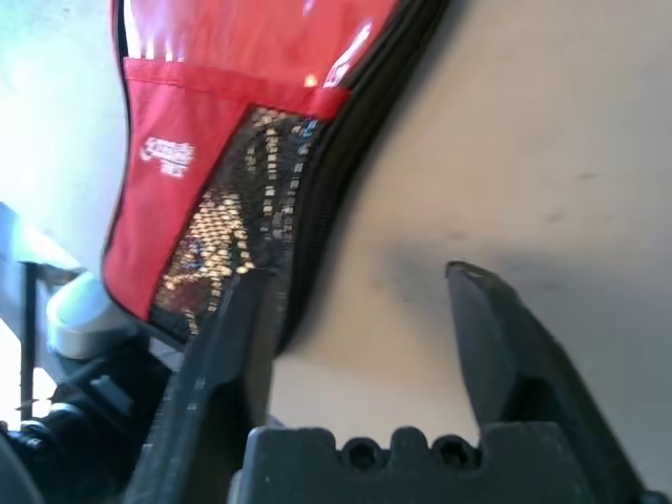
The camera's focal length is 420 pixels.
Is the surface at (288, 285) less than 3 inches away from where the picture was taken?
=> no
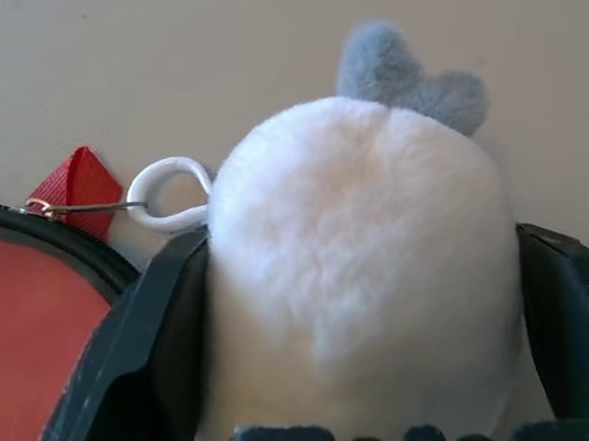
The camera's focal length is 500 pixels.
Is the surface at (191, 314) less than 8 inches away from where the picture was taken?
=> yes
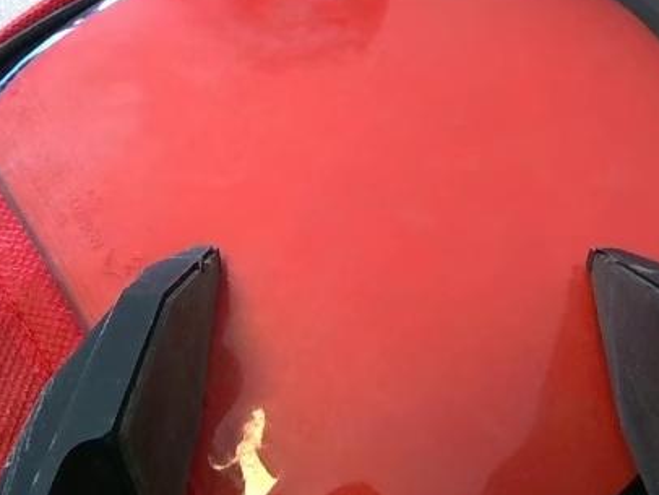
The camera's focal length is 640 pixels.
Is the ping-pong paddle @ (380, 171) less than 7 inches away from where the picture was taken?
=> yes
